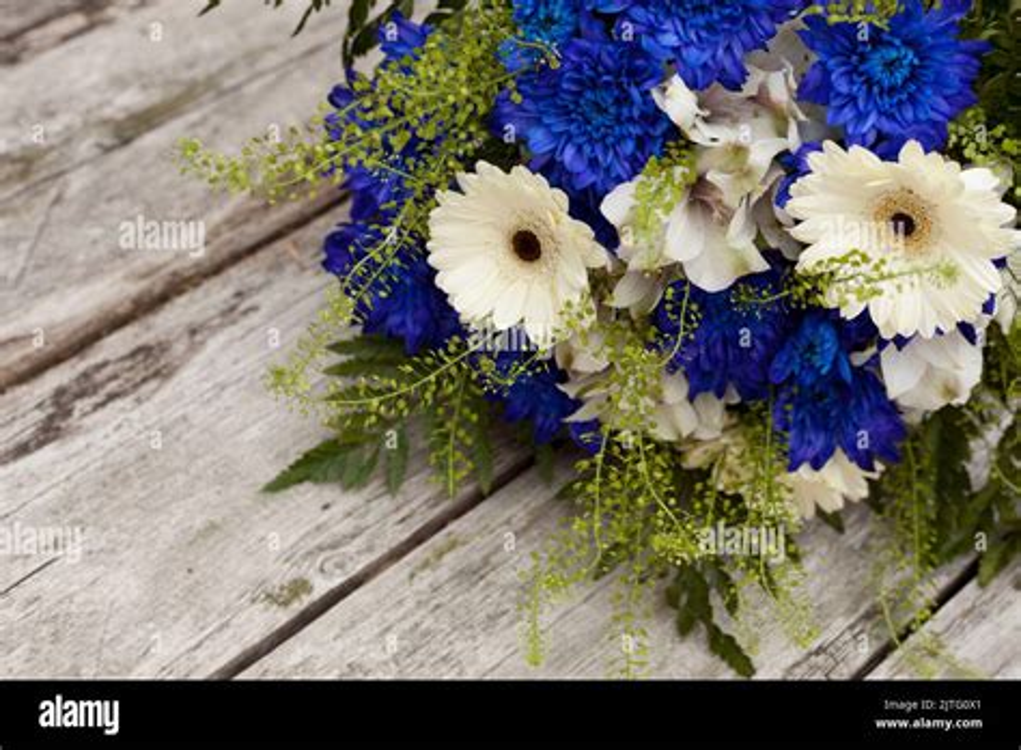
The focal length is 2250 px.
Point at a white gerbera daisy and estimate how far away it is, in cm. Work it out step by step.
Location: (511, 251)
Opposite edges: (453, 190), (563, 313)
Size in the image = √((563 − 453)² + (313 − 190)²) = 165 px
Physical size ≈ 9.0 cm
Depth = focal length × physical size / size in the image = 2250 × 9.0 / 165 = 122.7 cm
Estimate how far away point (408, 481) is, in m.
1.37
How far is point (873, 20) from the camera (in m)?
1.14
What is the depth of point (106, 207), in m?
1.50
